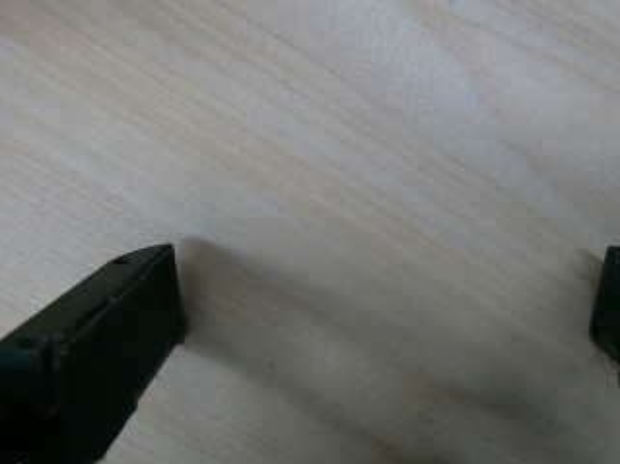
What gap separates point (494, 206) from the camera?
9.2 cm

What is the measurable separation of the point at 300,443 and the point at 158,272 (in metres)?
0.053

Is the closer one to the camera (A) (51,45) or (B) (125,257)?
(B) (125,257)

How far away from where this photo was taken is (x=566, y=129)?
0.089 metres

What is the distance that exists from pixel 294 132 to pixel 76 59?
0.170 ft

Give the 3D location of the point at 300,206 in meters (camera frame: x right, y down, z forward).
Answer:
(-0.002, -0.006, 0.096)

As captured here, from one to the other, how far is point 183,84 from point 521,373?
101 millimetres

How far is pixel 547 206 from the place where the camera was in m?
0.091

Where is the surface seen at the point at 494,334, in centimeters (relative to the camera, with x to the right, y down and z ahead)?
(4.2, 2.3, 9.3)

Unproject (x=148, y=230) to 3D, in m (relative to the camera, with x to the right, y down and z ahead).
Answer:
(-0.036, 0.000, 0.100)

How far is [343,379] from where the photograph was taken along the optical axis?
9.7cm

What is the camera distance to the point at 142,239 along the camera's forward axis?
100 millimetres

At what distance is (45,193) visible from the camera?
10.2 centimetres

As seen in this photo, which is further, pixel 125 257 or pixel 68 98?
pixel 68 98

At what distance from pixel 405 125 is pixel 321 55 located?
24mm

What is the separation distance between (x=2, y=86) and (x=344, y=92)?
77 millimetres

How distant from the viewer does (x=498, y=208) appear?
92mm

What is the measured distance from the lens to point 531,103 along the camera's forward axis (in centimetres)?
9.0

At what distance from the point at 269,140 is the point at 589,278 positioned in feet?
0.260

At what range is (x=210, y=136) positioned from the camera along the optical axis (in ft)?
0.319
